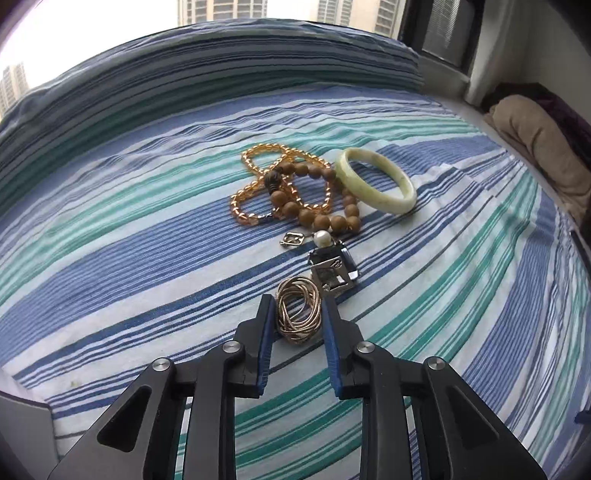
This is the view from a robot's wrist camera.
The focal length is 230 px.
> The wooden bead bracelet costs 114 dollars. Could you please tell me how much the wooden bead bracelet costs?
The wooden bead bracelet costs 114 dollars.
> What's the depth to the pearl near x=322, y=239 (mm)? Number only.
149
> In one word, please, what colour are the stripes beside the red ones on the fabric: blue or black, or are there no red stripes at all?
None
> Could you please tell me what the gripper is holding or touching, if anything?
A coiled bundle of metallic-looking strands
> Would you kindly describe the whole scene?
A dark two-jawed gripper reaches over a surface covered in fabric with blue, green and white stripes. Several pieces of jewellery, including beaded bracelets and a pale green ring-shaped bangle, lie on the fabric. Tall buildings can be seen in the bright background, and some bundled brown and dark cloth is at the right.
